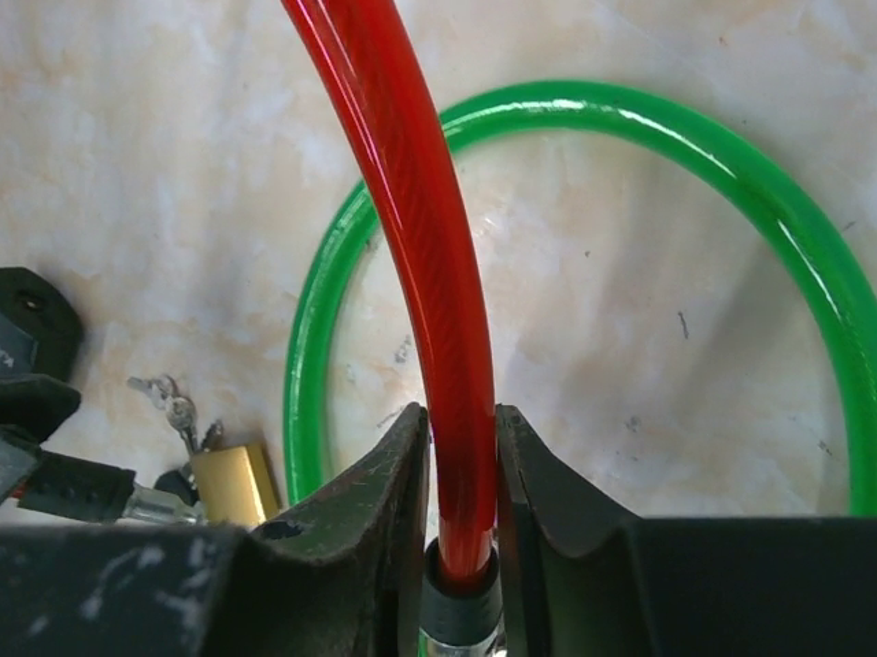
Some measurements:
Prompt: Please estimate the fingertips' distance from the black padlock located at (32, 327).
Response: Around 24.0 cm

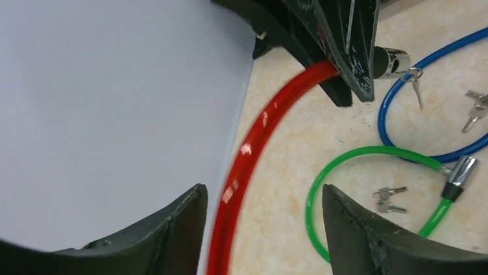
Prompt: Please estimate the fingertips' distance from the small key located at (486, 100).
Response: Around 36.8 cm

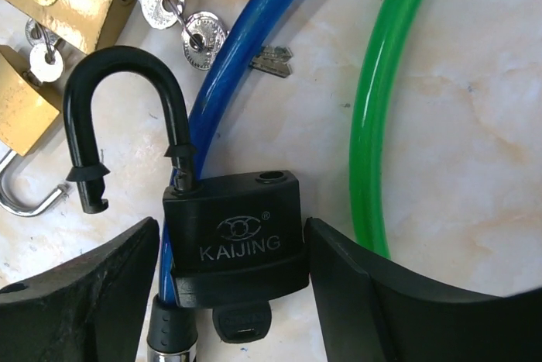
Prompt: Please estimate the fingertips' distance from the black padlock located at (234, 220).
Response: Around 2.5 cm

